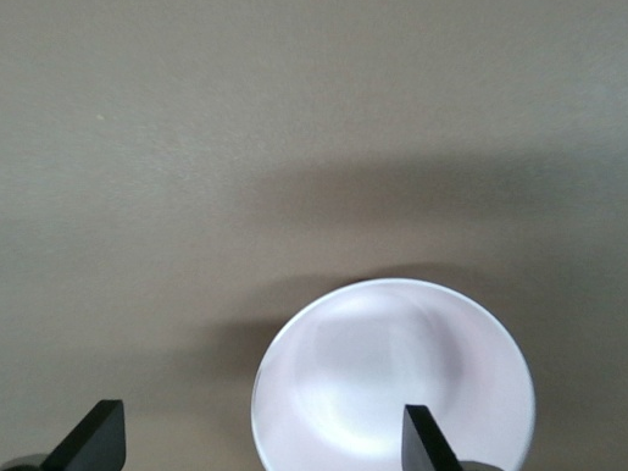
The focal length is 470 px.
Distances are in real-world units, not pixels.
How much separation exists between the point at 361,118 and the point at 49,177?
0.156m

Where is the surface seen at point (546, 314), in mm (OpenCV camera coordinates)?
(116, 39, 239)

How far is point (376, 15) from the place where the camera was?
0.222m

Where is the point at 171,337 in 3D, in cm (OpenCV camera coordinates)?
(-7.3, 5.2, 23.9)

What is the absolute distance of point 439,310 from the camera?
0.751 ft

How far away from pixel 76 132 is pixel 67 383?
13.0 centimetres

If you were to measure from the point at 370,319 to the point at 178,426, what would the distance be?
117mm

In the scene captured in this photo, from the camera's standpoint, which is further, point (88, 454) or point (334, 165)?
point (334, 165)

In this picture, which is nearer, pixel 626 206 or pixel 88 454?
pixel 88 454

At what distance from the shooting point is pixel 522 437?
20.0 centimetres

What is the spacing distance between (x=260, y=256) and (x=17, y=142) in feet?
0.434

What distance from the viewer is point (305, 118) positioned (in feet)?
0.745

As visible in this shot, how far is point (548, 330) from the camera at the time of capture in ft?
0.787

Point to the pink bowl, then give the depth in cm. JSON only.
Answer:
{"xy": [388, 399], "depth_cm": 24.0}

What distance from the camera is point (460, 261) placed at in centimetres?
23.6

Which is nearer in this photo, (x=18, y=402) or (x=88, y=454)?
(x=88, y=454)

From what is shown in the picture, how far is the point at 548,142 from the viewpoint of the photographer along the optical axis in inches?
9.02

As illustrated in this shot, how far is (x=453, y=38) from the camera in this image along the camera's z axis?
22.4cm
